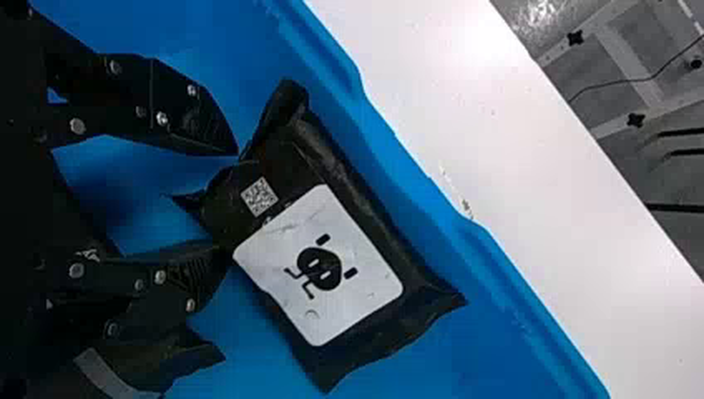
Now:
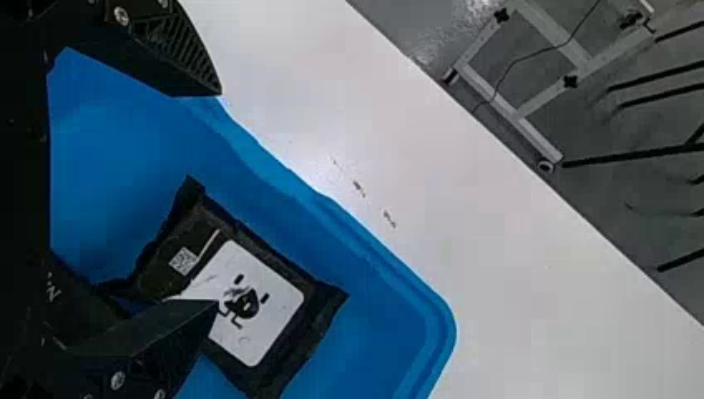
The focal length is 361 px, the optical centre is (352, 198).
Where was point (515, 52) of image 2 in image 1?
[572, 79]
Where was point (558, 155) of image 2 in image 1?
hidden
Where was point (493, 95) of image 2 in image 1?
hidden
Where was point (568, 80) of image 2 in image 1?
[633, 118]
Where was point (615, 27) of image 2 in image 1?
[679, 71]
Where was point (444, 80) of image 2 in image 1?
hidden
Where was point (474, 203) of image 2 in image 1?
[588, 248]
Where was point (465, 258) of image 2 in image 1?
[573, 312]
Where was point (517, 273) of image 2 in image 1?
[626, 340]
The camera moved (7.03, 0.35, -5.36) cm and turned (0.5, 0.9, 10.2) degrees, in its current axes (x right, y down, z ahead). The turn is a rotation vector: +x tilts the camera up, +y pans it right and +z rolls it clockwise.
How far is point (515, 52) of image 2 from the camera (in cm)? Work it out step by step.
In image 1: (572, 79)
Lens distortion: small
With the camera's turn undone = (572, 79) rotated by (-0.5, -0.9, -10.2) degrees = (540, 47)
Shift in x = 540 − 515 = 25 px
Pixels from centre = 540 − 352 = 188 px
Depth = (focal length × move right − pixels from centre × move ahead) / shift = (361 × 7.03 − 188 × (-5.36)) / 25 = (2537.83 − (-1007.68)) / 25 = 3545.51 / 25 = 141.8 cm
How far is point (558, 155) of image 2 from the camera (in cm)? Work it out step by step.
In image 1: hidden, so can't triangulate
Depth by eye ≈ 126.2 cm
